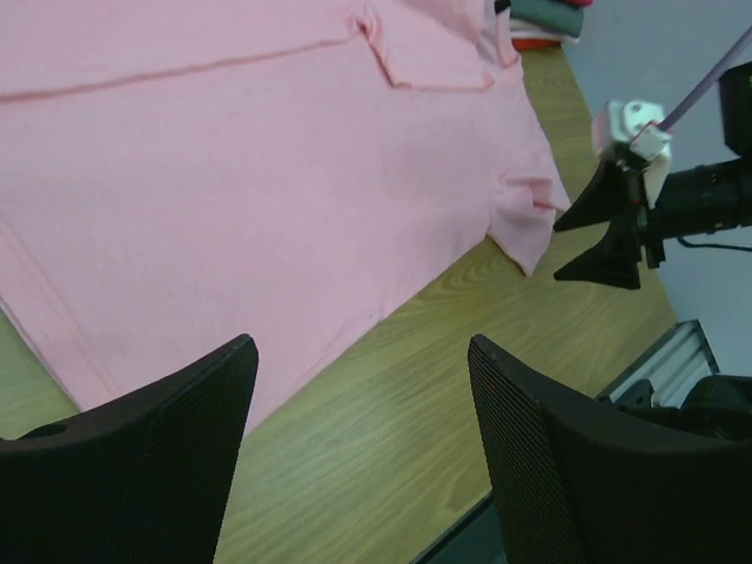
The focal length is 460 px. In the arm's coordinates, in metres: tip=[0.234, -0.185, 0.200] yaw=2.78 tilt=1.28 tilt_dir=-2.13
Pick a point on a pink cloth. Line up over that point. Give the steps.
Pink cloth: pixel (273, 196)
Where the gripper would land: (208, 398)
Offset right in the picture ≈ 0.030 m
Offset up in the picture ≈ 0.157 m
Picture right, in the arm's axes = (cos(yaw), sin(yaw)) = (cos(2.78), sin(2.78)) = (-0.935, 0.354)
Picture up, in the arm's axes = (-sin(yaw), cos(yaw)) = (-0.354, -0.935)
Move = offset right × picture right + offset up × picture up = 0.030 × (-0.935, 0.354) + 0.157 × (-0.354, -0.935) = (-0.084, -0.136) m
New position = tip + move = (0.234, -0.185) + (-0.084, -0.136) = (0.150, -0.321) m
Distance to move = √((-0.084)² + (-0.136)²) = 0.160 m
Already lined up (within 0.02 m)? 0.160 ≥ 0.02, so no
